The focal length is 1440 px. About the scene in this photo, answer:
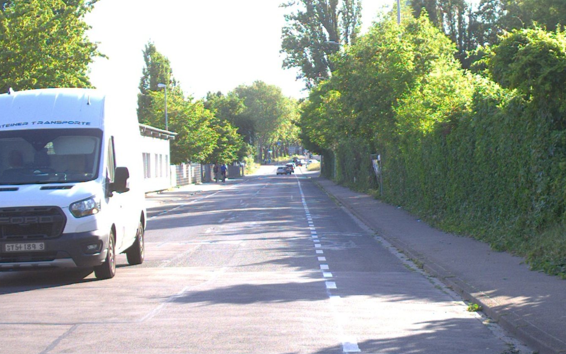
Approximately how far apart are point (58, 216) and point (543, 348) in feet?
29.5

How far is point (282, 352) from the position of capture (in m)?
12.3

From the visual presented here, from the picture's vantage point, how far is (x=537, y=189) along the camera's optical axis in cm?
2387

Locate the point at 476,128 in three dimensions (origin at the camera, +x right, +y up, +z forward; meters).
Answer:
(4.24, 1.05, 31.49)

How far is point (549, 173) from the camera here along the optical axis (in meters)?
22.8

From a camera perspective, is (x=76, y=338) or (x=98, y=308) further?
(x=98, y=308)

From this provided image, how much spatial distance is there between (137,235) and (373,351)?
29.5 ft

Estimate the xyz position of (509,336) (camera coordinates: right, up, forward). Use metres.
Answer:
(2.12, -1.48, 13.46)

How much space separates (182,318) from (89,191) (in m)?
5.19

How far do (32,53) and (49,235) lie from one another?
2945 centimetres

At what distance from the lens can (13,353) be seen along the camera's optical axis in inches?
481

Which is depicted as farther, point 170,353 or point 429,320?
point 429,320

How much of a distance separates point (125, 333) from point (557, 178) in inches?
411

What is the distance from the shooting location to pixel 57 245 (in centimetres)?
1930

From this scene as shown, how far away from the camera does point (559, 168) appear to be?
73.4 ft

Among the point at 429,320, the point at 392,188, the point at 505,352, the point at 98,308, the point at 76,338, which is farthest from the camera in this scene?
the point at 392,188

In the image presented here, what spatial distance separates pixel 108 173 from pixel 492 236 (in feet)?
30.3

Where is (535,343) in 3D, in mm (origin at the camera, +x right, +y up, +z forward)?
(2197, -1436, 12498)

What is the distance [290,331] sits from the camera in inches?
537

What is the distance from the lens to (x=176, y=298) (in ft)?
56.8

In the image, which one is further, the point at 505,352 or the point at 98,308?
the point at 98,308

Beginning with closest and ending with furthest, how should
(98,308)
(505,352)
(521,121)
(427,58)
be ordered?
(505,352)
(98,308)
(521,121)
(427,58)

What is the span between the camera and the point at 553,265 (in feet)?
65.7
